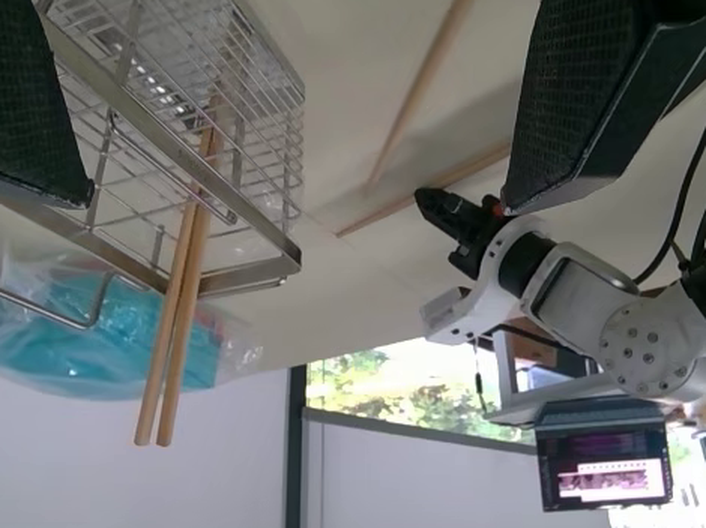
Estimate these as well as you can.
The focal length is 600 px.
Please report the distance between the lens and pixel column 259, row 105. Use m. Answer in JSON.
{"estimate_m": 0.343}
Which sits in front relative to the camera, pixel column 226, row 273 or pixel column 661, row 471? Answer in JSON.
{"estimate": "pixel column 226, row 273"}
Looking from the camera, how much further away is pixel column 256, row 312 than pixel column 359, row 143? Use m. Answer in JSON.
{"estimate_m": 0.300}
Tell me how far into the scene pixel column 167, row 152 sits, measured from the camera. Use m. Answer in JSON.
{"estimate_m": 0.227}
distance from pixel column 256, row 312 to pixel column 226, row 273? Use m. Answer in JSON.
{"estimate_m": 0.419}
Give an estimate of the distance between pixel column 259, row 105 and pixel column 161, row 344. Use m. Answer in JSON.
{"estimate_m": 0.143}
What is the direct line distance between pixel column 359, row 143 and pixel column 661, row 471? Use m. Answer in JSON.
{"estimate_m": 1.282}
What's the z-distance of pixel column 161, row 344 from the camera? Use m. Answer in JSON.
{"estimate_m": 0.315}
